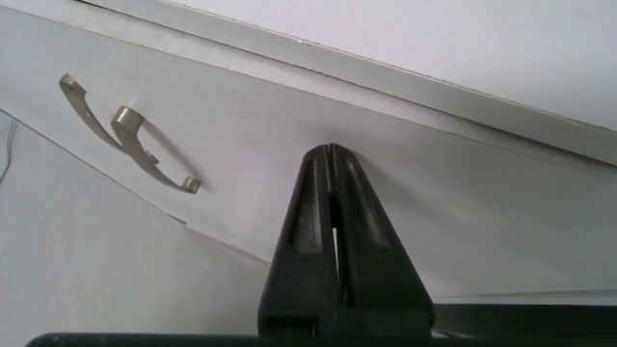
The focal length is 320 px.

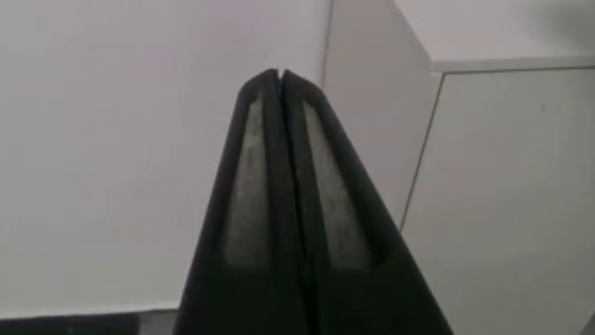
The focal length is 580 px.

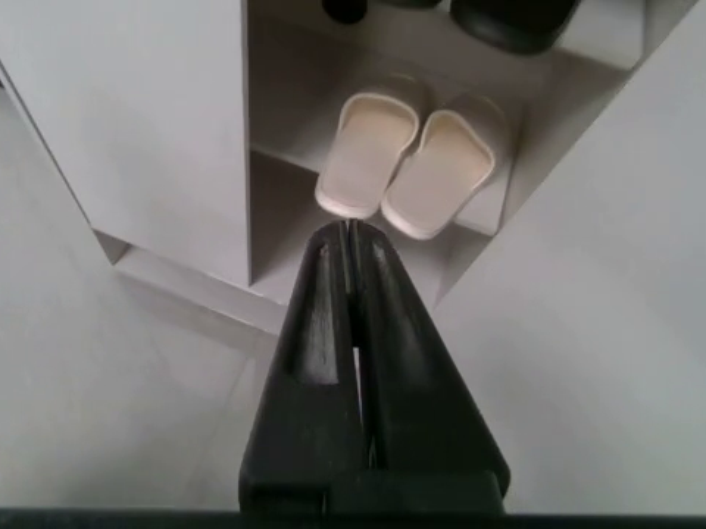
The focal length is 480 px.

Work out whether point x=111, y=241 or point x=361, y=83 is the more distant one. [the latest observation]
Point x=111, y=241
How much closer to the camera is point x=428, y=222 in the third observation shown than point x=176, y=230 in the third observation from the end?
19.0 inches
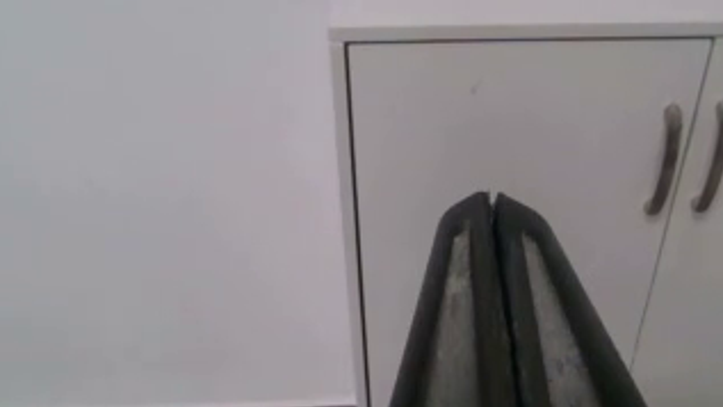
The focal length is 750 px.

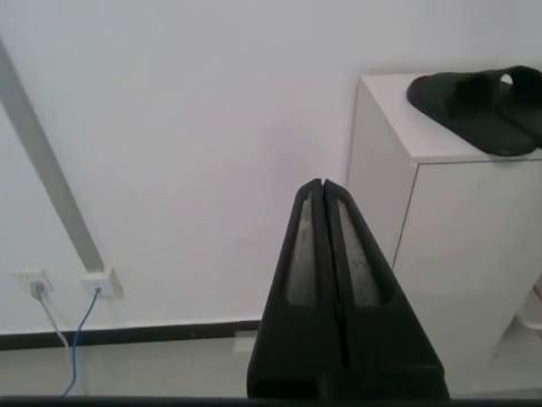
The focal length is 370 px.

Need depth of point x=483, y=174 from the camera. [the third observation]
16.5 inches
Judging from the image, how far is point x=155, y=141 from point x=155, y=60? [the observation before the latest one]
3.1 inches
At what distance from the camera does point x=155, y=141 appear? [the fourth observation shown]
28.0 inches
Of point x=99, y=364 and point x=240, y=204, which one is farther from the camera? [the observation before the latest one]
Point x=99, y=364
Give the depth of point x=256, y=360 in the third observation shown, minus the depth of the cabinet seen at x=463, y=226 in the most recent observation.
11.2 inches
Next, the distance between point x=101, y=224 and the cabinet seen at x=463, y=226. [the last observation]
22.7 inches
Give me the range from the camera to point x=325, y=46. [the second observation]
23.0 inches
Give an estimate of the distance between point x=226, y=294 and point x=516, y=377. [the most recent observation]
23.7 inches
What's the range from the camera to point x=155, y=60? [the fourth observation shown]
26.3 inches
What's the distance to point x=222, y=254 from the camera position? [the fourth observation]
30.9 inches
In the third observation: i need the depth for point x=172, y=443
24.0 inches
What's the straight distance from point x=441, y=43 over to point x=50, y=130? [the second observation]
16.9 inches
